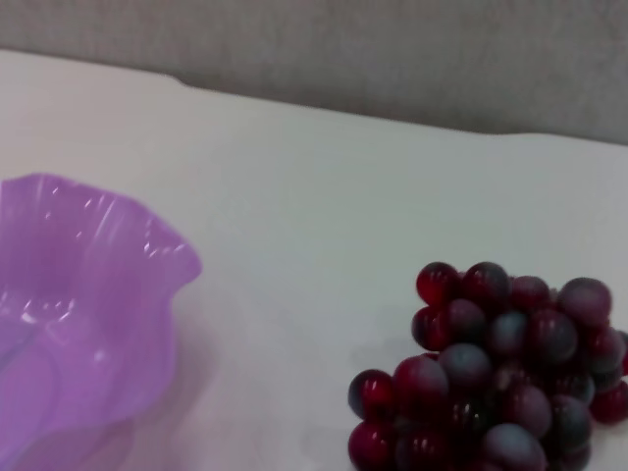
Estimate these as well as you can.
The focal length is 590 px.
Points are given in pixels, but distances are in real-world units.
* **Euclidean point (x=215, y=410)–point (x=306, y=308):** 8.3 cm
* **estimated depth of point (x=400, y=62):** 54.7 cm
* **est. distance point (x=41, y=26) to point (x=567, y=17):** 59.5 cm
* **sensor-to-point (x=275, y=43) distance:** 59.5 cm
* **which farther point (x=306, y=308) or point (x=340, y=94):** Point (x=340, y=94)
